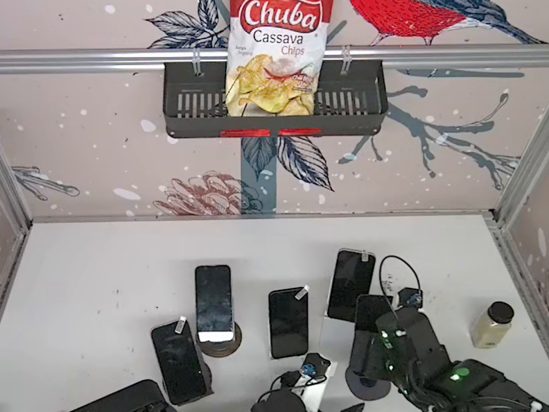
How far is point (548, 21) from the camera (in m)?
0.916
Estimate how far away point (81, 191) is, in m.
1.230
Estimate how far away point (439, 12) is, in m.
0.915
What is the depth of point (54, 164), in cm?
116.8
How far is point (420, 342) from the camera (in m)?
0.650
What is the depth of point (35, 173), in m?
1.182
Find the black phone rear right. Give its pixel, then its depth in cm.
(346, 290), 97.6 cm
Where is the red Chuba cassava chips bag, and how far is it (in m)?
(278, 20), 0.844 m
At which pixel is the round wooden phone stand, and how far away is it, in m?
(217, 344), 0.958 m
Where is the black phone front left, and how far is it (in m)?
(181, 367), 0.901 m
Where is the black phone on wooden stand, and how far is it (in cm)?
(213, 284), 96.1 cm
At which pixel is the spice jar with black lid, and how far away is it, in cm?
(493, 324), 93.7 cm
